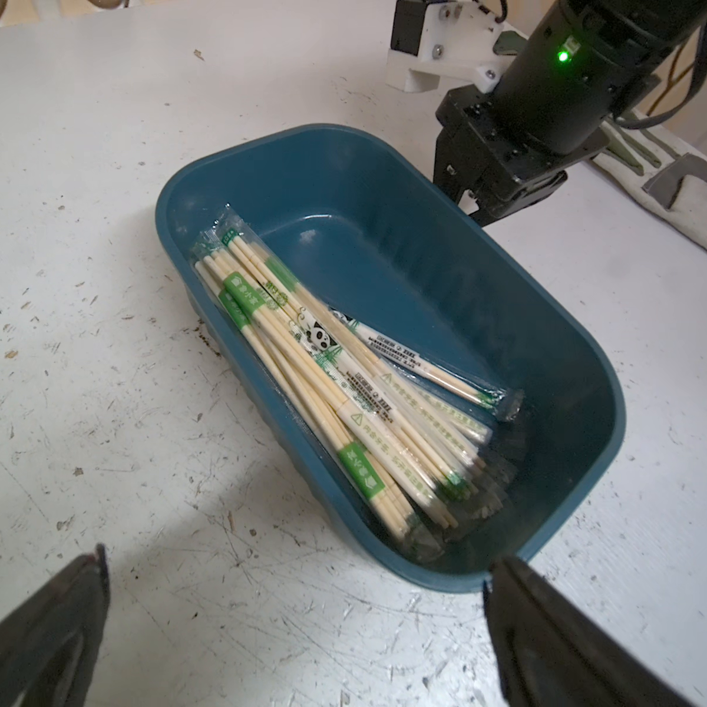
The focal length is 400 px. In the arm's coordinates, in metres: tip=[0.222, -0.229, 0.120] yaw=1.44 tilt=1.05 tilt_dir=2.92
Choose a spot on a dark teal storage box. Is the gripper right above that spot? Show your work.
Dark teal storage box: pixel (369, 234)
Spot straight below the gripper: (265, 598)
Offset right in the picture ≈ 0.070 m
Offset up in the picture ≈ 0.232 m
Picture right, in the arm's axes = (cos(yaw), sin(yaw)) = (cos(1.44), sin(1.44)) = (0.130, 0.991)
Picture up, in the arm's axes = (-sin(yaw), cos(yaw)) = (-0.991, 0.130)
Move = offset right × picture right + offset up × picture up = 0.070 × (0.130, 0.991) + 0.232 × (-0.991, 0.130) = (-0.221, 0.100) m
Target = tip + move = (0.222, -0.229) + (-0.221, 0.100) = (0.001, -0.129) m
Length of the move = √((-0.221)² + 0.100²) = 0.243 m
Lined up (within 0.02 m)? 0.243 ≥ 0.02, so no
